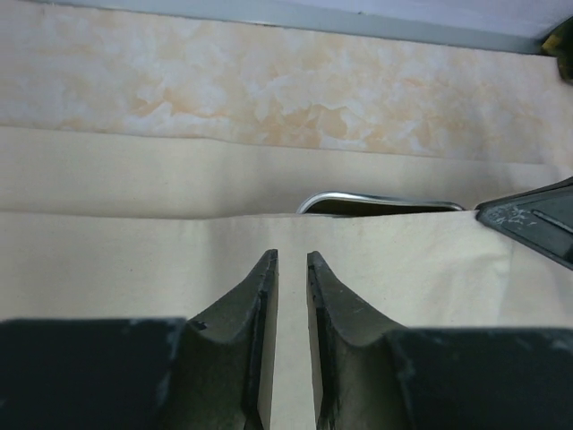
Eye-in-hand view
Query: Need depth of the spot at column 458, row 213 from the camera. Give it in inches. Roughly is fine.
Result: About 11 inches.
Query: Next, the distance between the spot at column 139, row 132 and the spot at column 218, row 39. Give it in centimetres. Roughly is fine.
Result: About 9 centimetres.
